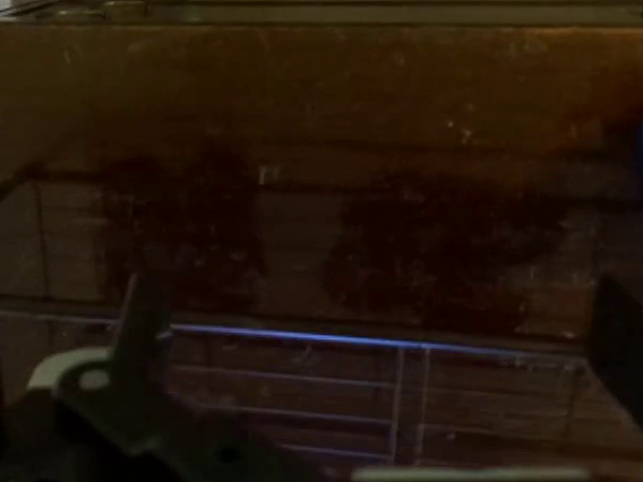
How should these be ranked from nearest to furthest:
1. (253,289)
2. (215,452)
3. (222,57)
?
(215,452)
(222,57)
(253,289)

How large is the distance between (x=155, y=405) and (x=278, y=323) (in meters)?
0.420

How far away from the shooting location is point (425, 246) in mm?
659

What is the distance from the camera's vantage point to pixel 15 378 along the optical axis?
0.748 meters

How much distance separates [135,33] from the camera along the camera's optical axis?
23.42 inches

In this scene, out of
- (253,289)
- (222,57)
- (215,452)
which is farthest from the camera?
(253,289)

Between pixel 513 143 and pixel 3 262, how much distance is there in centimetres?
45.0

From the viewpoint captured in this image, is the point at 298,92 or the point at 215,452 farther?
the point at 298,92

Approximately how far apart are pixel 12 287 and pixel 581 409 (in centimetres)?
52.6

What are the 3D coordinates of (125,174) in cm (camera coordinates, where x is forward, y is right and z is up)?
(64.7, -16.5, 5.6)

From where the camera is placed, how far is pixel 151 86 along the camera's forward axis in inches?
24.10

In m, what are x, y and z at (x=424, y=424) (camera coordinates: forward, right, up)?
(0.755, 0.093, -0.170)

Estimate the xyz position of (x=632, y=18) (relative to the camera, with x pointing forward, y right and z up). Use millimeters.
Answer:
(616, 232, 168)

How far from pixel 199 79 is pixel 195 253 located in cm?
15.4

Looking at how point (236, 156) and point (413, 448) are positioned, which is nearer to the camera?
point (236, 156)

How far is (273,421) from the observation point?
77.0cm

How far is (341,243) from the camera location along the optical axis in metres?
0.662

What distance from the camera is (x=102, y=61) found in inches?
23.84

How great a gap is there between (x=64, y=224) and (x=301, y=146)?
0.221 meters

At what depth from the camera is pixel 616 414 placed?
0.741 m

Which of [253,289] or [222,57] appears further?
[253,289]

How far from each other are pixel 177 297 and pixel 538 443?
356 millimetres

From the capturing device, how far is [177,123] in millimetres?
625
